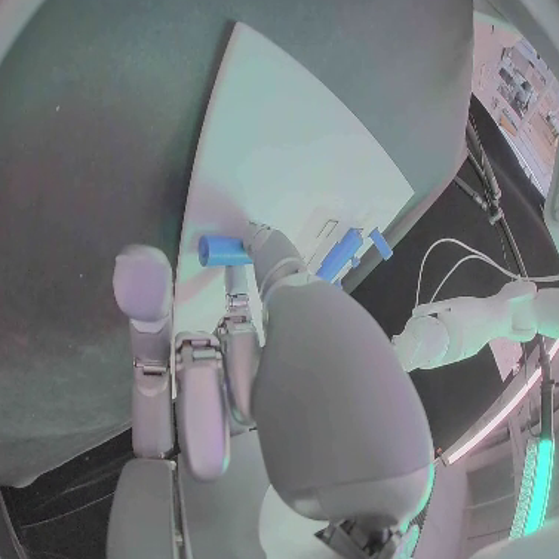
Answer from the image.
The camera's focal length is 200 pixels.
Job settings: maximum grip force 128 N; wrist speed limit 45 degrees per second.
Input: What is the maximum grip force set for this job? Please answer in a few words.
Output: 128 N
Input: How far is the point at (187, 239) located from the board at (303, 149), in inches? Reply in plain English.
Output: Around 2.9 in.
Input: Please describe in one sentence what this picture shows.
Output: A robotic hand with grey segmented fingers is holding a small blue object above a pale flat panel, with other blue items and a white robotic arm nearby.
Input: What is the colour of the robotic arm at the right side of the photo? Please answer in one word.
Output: White
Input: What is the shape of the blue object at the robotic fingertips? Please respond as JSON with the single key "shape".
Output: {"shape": "cylinder"}
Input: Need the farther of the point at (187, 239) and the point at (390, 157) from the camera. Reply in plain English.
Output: Probably the point at (390, 157).
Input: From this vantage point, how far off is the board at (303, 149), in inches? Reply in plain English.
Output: Roughly 4.1 in.
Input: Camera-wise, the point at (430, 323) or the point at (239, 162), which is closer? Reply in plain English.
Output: Closer: the point at (239, 162)
